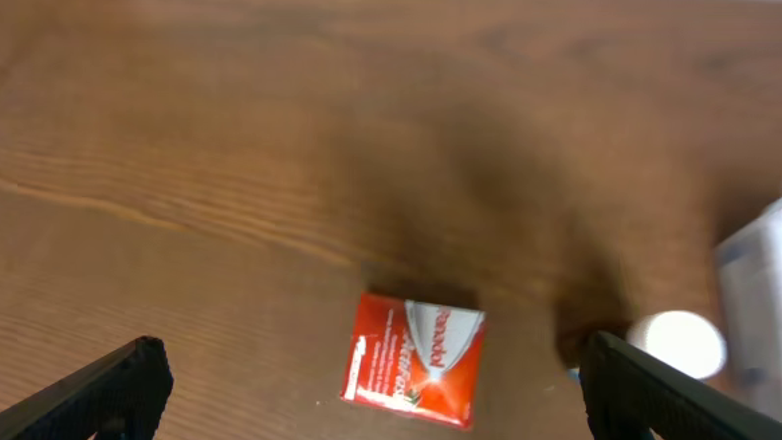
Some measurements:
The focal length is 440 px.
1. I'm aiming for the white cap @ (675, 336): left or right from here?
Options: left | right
right
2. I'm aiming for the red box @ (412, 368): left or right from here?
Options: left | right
right
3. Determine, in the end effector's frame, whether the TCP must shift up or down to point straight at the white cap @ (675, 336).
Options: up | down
down
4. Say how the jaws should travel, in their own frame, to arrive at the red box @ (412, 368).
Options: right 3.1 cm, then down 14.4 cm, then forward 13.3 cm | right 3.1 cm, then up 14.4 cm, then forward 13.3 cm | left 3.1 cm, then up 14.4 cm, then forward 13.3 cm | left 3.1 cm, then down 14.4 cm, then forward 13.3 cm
right 3.1 cm, then down 14.4 cm, then forward 13.3 cm
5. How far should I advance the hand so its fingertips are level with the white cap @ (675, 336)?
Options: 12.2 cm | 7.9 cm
7.9 cm
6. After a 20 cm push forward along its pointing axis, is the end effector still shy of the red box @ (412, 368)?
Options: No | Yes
No
